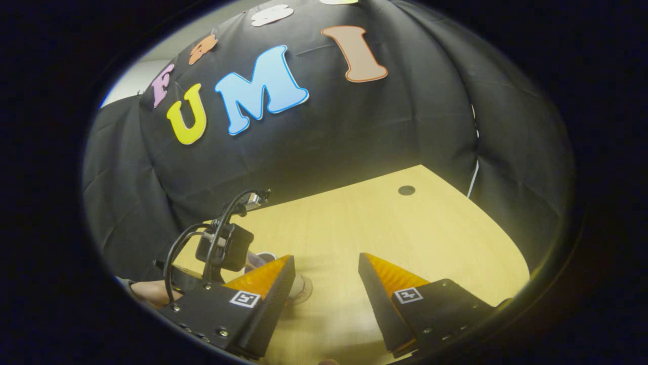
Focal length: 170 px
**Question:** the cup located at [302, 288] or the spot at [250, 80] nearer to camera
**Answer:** The cup located at [302, 288], I think.

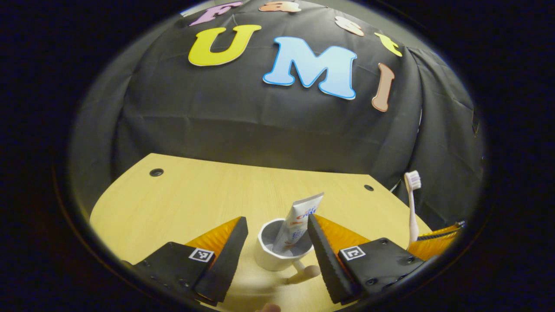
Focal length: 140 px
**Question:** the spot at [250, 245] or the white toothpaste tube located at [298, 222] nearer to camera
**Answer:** The white toothpaste tube located at [298, 222], I think.

